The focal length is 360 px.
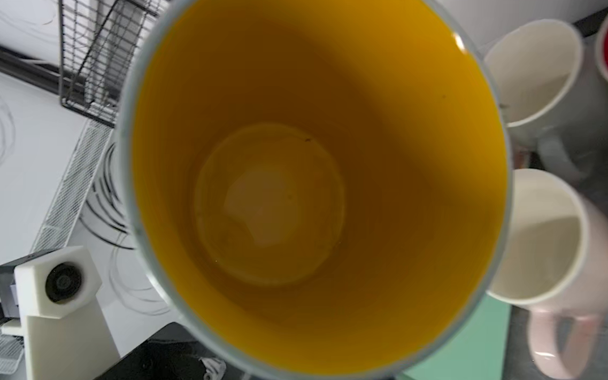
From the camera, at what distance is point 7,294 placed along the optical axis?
214 mm

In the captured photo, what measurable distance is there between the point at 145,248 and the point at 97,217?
83.1cm

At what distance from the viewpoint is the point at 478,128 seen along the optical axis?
0.247 ft

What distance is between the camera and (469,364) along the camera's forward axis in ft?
1.07

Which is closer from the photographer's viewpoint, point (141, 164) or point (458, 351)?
point (141, 164)

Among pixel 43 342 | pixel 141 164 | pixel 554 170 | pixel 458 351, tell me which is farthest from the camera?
pixel 458 351

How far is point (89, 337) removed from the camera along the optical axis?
0.23 metres

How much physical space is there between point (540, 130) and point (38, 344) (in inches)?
13.07

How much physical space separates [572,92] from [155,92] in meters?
0.26

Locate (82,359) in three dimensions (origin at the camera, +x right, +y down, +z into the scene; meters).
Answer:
(-0.128, 0.092, 0.222)

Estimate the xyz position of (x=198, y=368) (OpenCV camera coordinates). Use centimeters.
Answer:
(-6.4, 10.1, 23.0)

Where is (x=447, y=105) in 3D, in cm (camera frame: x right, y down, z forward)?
(3.4, -1.9, 8.1)

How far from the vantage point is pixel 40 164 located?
0.74 metres

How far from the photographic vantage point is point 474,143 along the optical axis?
0.252 feet

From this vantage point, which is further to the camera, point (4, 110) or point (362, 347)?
point (4, 110)

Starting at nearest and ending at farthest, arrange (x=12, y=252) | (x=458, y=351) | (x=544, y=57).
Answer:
(x=544, y=57), (x=458, y=351), (x=12, y=252)

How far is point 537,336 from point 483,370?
127 mm

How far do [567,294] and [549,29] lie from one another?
17.3 cm

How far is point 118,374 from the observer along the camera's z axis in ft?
0.73

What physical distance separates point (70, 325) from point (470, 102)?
0.24 metres

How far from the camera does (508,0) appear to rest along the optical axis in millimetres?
360

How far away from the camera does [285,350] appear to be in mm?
67

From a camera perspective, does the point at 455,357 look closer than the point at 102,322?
No
